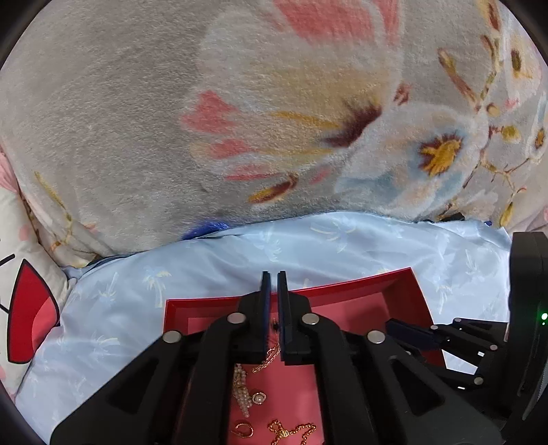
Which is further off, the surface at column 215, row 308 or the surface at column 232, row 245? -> surface at column 232, row 245
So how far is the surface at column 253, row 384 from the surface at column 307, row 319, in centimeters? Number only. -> 14.2
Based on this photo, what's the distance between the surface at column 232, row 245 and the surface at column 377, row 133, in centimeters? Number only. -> 18.9
